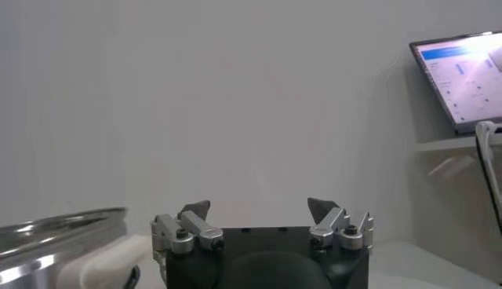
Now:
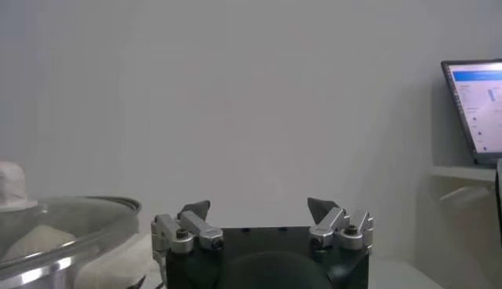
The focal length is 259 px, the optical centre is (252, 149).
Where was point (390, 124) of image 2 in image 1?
[370, 109]
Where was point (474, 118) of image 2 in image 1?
[447, 92]
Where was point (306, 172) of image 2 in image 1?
[295, 166]
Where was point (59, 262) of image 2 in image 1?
[39, 260]
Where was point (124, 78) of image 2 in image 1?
[103, 96]
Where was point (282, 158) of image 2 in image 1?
[270, 155]
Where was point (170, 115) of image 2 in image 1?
[153, 126]
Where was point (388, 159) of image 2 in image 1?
[374, 142]
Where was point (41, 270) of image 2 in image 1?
[20, 269]
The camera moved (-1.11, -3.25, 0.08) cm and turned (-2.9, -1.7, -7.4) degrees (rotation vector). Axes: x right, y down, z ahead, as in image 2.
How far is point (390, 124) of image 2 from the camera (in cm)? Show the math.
Match in image 1: (370, 109)
Lens distortion: small
Corrected for the turn = (370, 109) rotated by (2.9, 1.7, 7.4) degrees = (385, 111)
Parallax in y = 111 - 124 = -13 px
Pixels from centre = 111 - 149 = -38 px
Depth = (focal length * move down - pixels from centre * move ahead) / parallax = (259 * (-3.25) - (-38) * 0.08) / (-13) = (-841.75 - (-3.04)) / (-13) = -838.71 / (-13) = 64.5 cm
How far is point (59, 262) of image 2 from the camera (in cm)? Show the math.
Match in image 1: (39, 260)
Lens distortion: small
Corrected for the turn = (39, 260) rotated by (2.9, 1.7, 7.4) degrees = (44, 216)
Parallax in y = 216 - 262 = -46 px
Pixels from centre = 216 - 149 = 67 px
Depth = (focal length * move down - pixels from centre * move ahead) / parallax = (259 * (-3.25) - 67 * 0.08) / (-46) = (-841.75 - 5.36) / (-46) = -847.11 / (-46) = 18.4 cm
